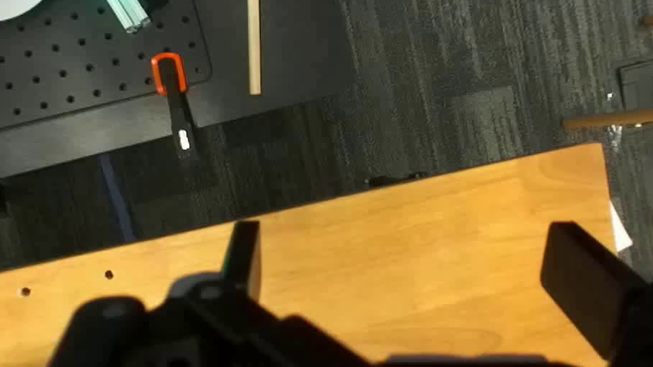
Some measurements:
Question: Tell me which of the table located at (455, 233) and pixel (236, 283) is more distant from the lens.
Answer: The table located at (455, 233).

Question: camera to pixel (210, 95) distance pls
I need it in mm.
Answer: About 539 mm.

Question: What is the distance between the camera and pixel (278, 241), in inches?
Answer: About 21.7 in.

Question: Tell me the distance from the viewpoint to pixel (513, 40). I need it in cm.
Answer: About 138.9 cm.

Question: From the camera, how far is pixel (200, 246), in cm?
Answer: About 53.7 cm.

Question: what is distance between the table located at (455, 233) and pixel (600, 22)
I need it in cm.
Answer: About 113.2 cm.

